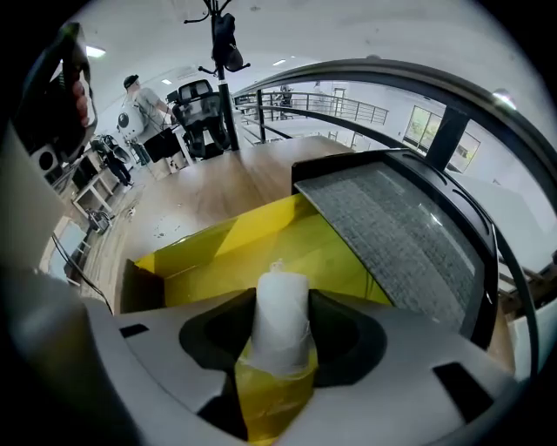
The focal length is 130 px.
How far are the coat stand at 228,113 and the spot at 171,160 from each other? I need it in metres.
1.576 meters
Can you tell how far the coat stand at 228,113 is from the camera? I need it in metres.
0.562 meters
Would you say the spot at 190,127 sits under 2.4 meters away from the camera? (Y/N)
Y
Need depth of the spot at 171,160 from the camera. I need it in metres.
1.452 meters
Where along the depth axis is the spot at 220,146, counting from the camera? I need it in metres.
1.203 meters
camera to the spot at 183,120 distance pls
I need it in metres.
0.922 meters
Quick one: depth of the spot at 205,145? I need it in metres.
1.138 meters
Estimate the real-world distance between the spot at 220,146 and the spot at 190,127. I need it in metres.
0.383 meters
